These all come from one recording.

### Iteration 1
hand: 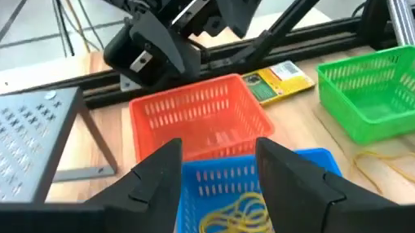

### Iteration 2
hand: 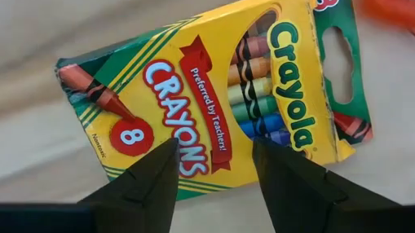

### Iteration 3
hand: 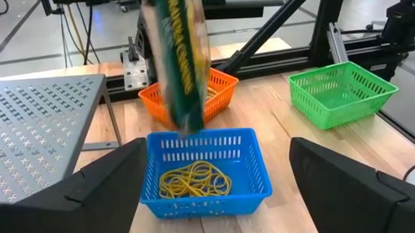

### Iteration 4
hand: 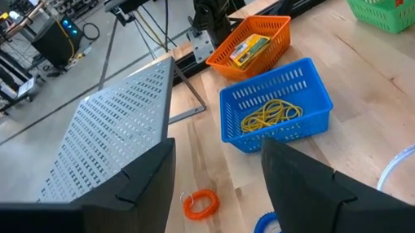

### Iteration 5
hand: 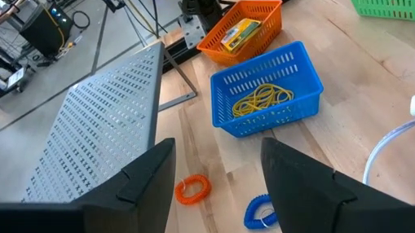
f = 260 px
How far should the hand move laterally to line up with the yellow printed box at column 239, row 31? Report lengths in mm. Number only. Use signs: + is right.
71
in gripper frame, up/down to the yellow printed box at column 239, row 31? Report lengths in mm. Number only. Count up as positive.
8
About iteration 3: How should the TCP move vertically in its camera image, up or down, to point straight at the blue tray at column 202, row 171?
down
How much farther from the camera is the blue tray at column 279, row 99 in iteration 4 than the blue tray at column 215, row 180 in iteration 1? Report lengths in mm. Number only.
163
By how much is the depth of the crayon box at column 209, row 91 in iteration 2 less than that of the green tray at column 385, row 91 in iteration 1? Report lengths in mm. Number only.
304
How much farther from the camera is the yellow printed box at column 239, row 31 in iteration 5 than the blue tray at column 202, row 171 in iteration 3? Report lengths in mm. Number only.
130
